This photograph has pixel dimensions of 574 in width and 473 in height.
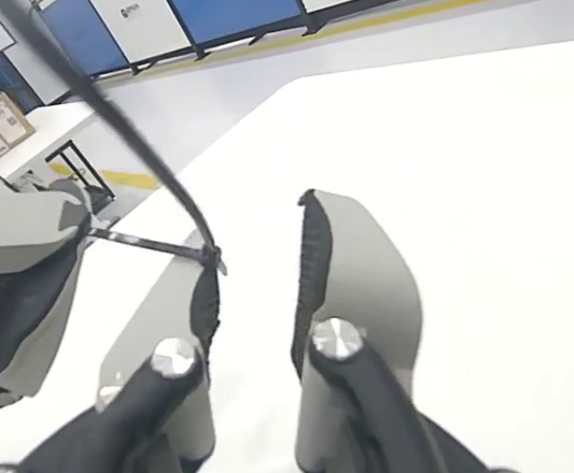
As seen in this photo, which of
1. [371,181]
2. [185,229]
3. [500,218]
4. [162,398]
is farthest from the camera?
[185,229]

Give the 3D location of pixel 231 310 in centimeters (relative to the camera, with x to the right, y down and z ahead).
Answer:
(-4.4, 5.8, 37.9)

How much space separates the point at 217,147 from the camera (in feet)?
2.013

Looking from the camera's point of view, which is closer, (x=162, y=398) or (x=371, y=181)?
(x=162, y=398)

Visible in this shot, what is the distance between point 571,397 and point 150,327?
0.209 meters

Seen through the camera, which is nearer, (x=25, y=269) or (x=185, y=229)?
(x=25, y=269)

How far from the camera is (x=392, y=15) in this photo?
89.75 inches

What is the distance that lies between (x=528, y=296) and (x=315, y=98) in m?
0.398

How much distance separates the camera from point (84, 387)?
388 millimetres

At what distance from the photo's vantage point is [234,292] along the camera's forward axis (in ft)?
1.290

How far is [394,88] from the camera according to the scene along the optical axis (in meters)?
0.518

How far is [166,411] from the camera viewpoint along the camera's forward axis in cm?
8.0

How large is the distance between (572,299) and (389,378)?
0.719ft

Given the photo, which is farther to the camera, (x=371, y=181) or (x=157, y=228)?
(x=157, y=228)

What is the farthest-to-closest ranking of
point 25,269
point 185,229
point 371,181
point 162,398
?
1. point 185,229
2. point 371,181
3. point 25,269
4. point 162,398

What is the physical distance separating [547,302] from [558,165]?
120 mm

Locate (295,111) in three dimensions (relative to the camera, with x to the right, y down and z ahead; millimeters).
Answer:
(11, -154, 588)

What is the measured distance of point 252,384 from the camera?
1.039 feet

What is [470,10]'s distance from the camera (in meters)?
1.941

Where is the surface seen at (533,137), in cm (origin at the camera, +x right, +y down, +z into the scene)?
(18.8, -7.6, 36.2)

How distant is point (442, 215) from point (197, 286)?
0.278 metres

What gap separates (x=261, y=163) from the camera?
528 mm
